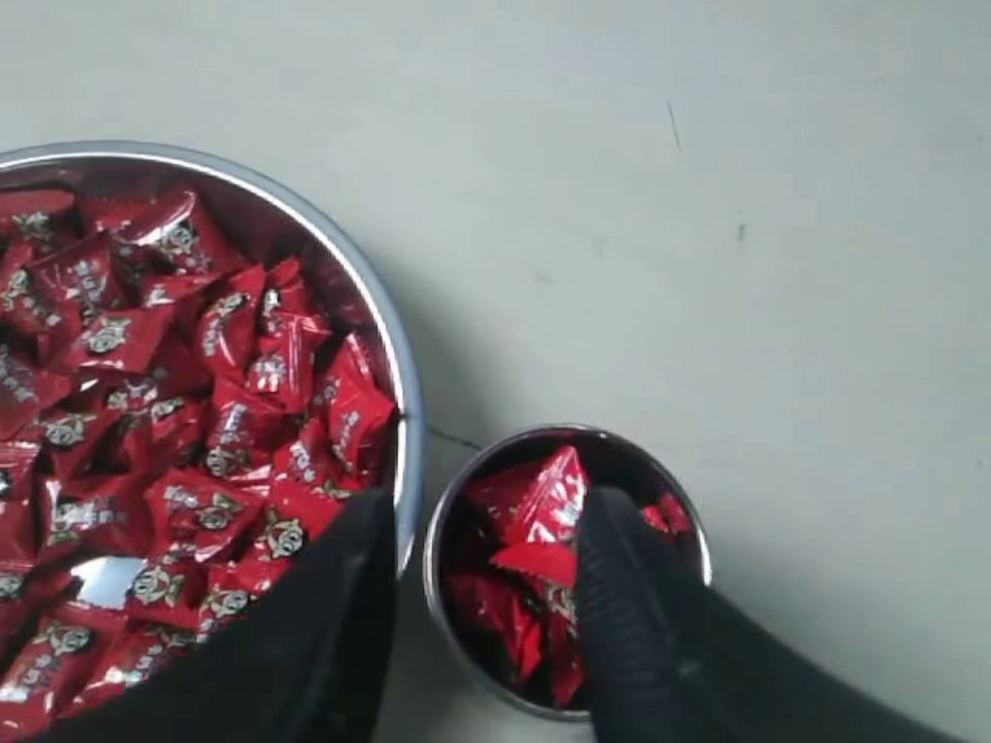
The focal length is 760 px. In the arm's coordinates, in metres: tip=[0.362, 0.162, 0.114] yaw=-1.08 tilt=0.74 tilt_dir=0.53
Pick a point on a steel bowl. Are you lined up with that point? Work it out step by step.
Steel bowl: pixel (270, 220)
Where the gripper would land if lowered vertically: (494, 578)
Error right in the image: about -0.082 m
Error up in the image: about 0.125 m
Image right, in the arm's axes = (cos(yaw), sin(yaw)) = (cos(-1.08), sin(-1.08)) = (0.471, -0.882)
Image up, in the arm's axes = (-sin(yaw), cos(yaw)) = (0.882, 0.471)
Move = error right * image right + error up * image up = -0.082 * (0.471, -0.882) + 0.125 * (0.882, 0.471) = (0.072, 0.131) m
Goal = tip + move = (0.362, 0.162) + (0.072, 0.131) = (0.434, 0.293) m
Length of the move = sqrt(0.072^2 + 0.131^2) = 0.149 m
Lined up (within 0.02 m)? 0.149 >= 0.02, so no
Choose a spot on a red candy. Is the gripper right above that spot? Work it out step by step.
Red candy: pixel (202, 514)
Where the gripper would land if lowered vertically: (494, 578)
Error right in the image: about -0.090 m
Error up in the image: about 0.022 m
Image right, in the arm's axes = (cos(yaw), sin(yaw)) = (cos(-1.08), sin(-1.08)) = (0.471, -0.882)
Image up, in the arm's axes = (-sin(yaw), cos(yaw)) = (0.882, 0.471)
Move = error right * image right + error up * image up = -0.090 * (0.471, -0.882) + 0.022 * (0.882, 0.471) = (-0.023, 0.090) m
Goal = tip + move = (0.362, 0.162) + (-0.023, 0.090) = (0.339, 0.252) m
Length of the move = sqrt((-0.023)^2 + 0.090^2) = 0.093 m
Lined up (within 0.02 m)? 0.093 >= 0.02, so no
